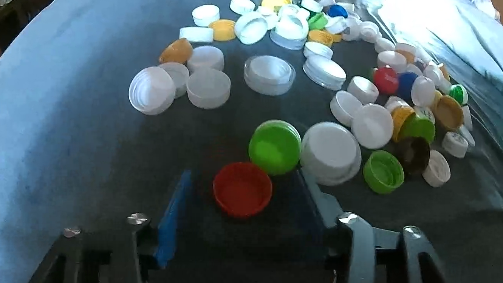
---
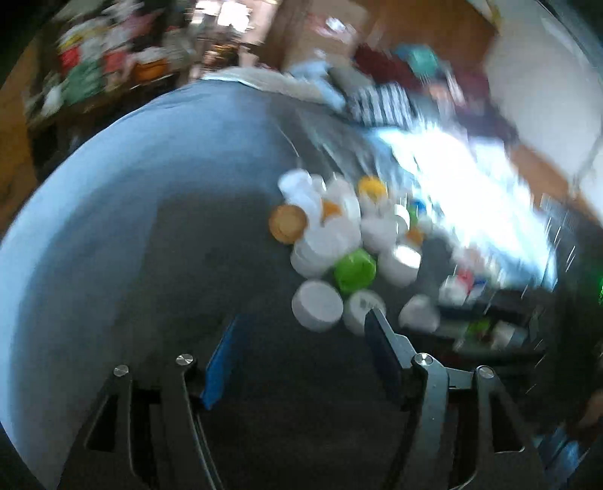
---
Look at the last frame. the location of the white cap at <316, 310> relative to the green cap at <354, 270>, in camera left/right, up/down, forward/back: 0.027 m left, 0.023 m down and 0.023 m back
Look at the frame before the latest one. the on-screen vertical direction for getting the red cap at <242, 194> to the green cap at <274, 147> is up
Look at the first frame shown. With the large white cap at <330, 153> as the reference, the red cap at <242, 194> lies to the left in the picture.
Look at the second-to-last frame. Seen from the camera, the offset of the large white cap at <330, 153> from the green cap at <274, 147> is 0.034 m right, 0.005 m down and 0.004 m forward.
